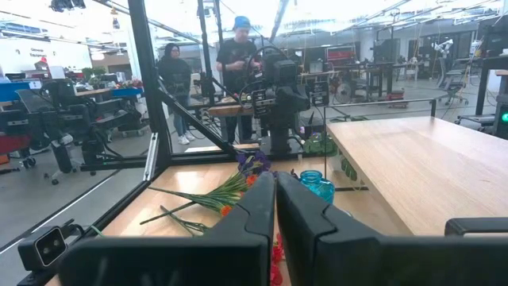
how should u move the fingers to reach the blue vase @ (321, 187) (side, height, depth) That's 9.0cm right, 14.2cm down and 23.8cm forward.
